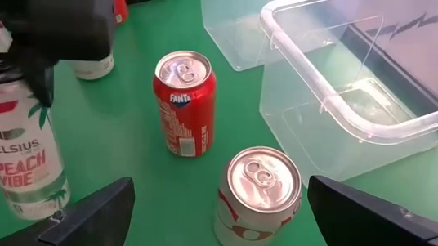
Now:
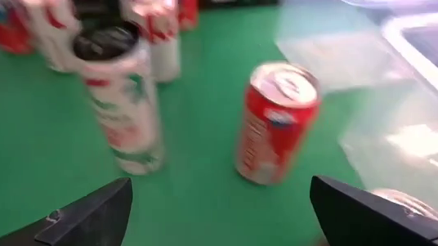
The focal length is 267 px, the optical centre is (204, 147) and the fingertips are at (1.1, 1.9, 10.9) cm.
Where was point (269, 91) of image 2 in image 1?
[169, 79]
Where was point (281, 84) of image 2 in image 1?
[177, 70]
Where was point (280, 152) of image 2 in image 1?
[190, 126]
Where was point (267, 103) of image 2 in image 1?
[169, 89]
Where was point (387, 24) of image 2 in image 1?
[264, 7]
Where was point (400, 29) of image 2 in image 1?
[271, 10]
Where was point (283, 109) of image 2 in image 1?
[182, 90]
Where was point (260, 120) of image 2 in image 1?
[167, 104]
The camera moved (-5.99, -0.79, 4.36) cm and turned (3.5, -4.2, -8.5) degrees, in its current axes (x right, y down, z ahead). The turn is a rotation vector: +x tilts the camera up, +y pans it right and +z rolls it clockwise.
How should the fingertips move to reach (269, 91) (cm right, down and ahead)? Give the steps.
In image 1: (169, 79)
Lens distortion: small
Without the rotation = (169, 79) rotated by (-3.5, 4.2, 8.5) degrees = (198, 94)
Disparity in x = 198 - 269 = -71 px
Pixels from centre = 198 - 204 = -6 px
Depth = (focal length * move right - pixels from centre * move ahead) / disparity = (267 * (-5.99) - (-6) * 4.36) / (-71) = (-1599.33 - (-26.16)) / (-71) = -1573.17 / (-71) = 22.2 cm
Right of the camera = (x - centre x) * depth / focal length = (269 - 204) * 22.2 / 267 = 5.4 cm
Down from the camera = (y - centre y) * depth / focal length = (91 - 147) * 22.2 / 267 = -4.7 cm
Offset = (right, down, depth) - fingertips = (5.4, -4.7, 22.2) - (1.1, 1.9, 10.9) = (4.3, -6.6, 11.3) cm
Between the fingers? no
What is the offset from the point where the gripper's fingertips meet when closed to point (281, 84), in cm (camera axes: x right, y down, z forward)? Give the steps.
In image 1: (177, 70)
Lens distortion: small
Without the rotation = (177, 70) rotated by (-3.5, 4.2, 8.5) degrees = (207, 86)
Disparity in x = 207 - 281 = -74 px
Pixels from centre = 207 - 204 = 3 px
Depth = (focal length * move right - pixels from centre * move ahead) / disparity = (267 * (-5.99) - 3 * 4.36) / (-74) = (-1599.33 - 13.08) / (-74) = -1612.41 / (-74) = 21.8 cm
Right of the camera = (x - centre x) * depth / focal length = (281 - 204) * 21.8 / 267 = 6.3 cm
Down from the camera = (y - centre y) * depth / focal length = (84 - 147) * 21.8 / 267 = -5.1 cm
Offset = (right, down, depth) - fingertips = (6.3, -5.1, 21.8) - (1.1, 1.9, 10.9) = (5.2, -7.0, 10.9) cm
Between the fingers? no
